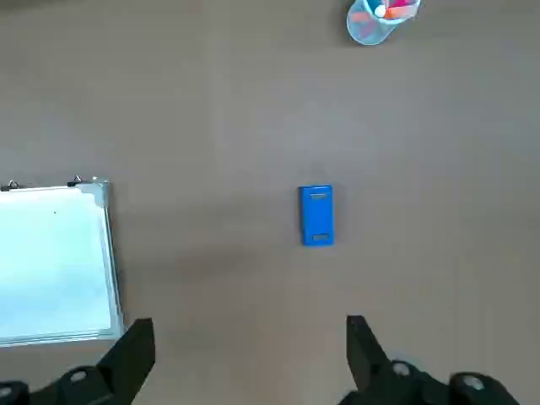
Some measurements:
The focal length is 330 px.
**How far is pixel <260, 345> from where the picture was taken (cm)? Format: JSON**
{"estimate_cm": 63.4}

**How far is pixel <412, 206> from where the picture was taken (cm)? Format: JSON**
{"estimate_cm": 60.6}

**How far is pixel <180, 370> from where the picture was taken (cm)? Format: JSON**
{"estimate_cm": 63.7}

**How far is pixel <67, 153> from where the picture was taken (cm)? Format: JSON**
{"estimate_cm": 58.3}

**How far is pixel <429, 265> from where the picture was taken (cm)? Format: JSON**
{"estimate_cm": 62.0}

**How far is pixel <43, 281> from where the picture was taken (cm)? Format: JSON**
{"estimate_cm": 60.2}

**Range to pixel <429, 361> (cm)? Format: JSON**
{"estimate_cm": 64.4}

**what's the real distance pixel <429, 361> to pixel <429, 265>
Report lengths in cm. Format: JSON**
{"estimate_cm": 19.8}

